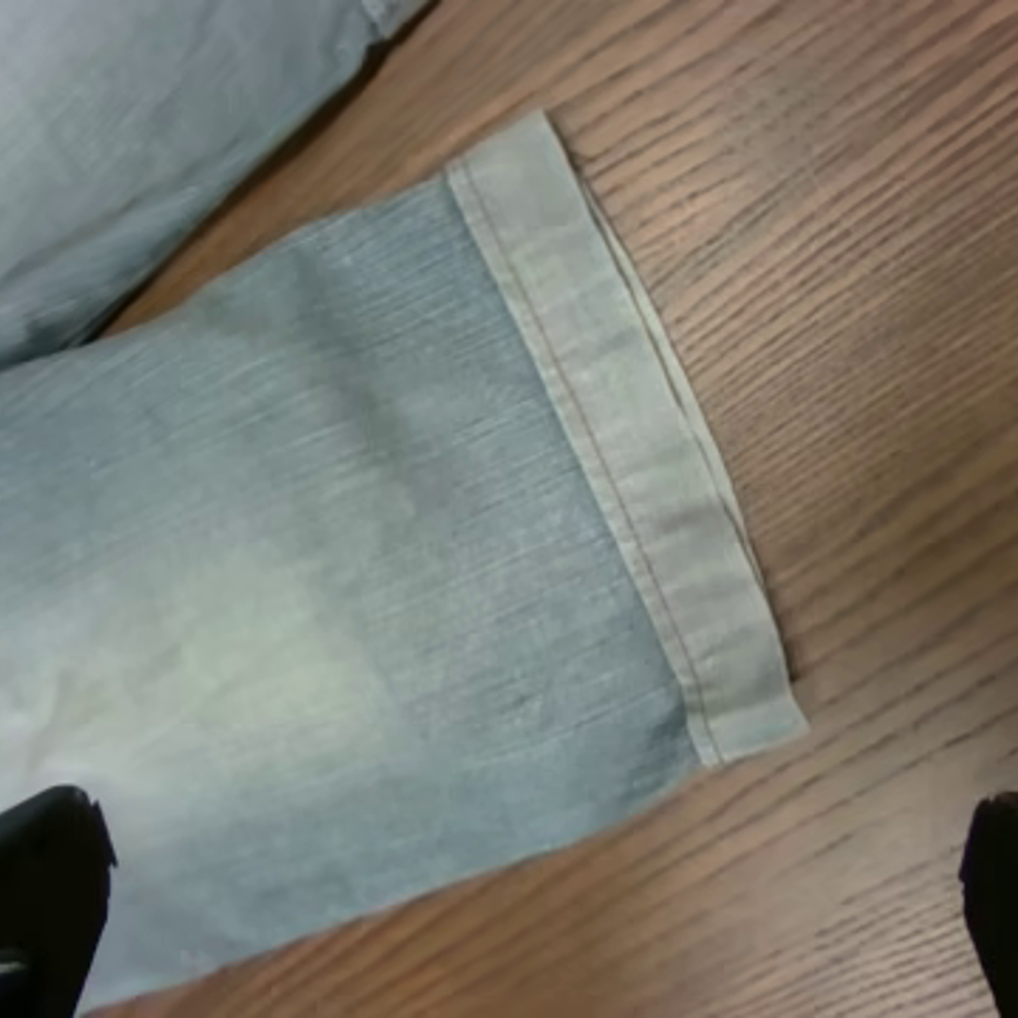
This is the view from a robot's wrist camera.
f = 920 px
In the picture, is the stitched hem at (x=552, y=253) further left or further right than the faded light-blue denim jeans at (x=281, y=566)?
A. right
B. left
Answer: A
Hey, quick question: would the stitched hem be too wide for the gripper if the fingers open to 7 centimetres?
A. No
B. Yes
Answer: A
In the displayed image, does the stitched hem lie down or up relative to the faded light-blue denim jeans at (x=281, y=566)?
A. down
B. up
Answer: B
